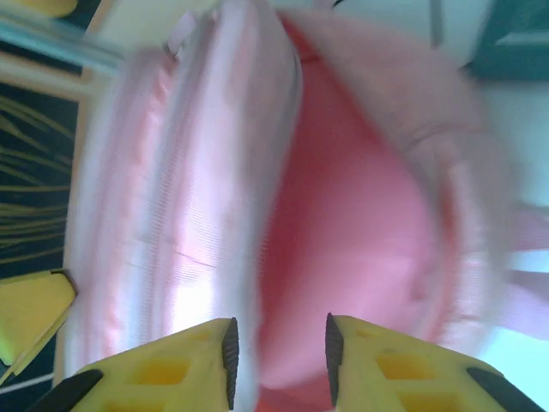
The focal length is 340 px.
viewer distance to point <524, 182> (centimeters) ... 18
viewer distance to point <72, 400> (centimeters) ... 6
viewer distance to point <546, 144> (centimeters) ... 17
